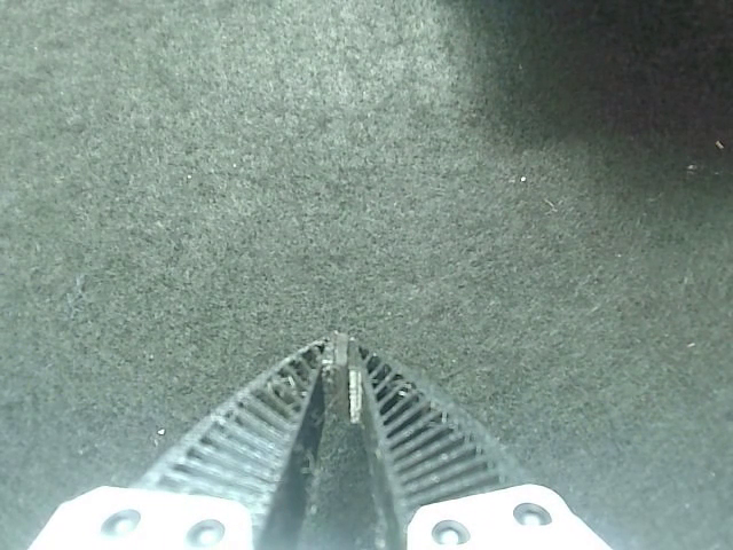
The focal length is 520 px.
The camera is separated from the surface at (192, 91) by 6 inches.
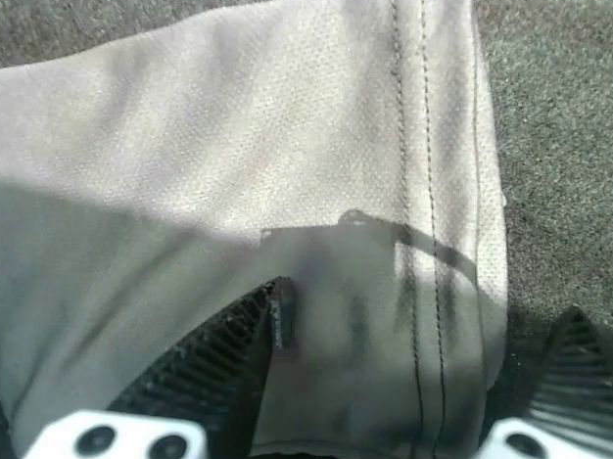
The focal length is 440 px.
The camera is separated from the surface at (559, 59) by 6 inches.
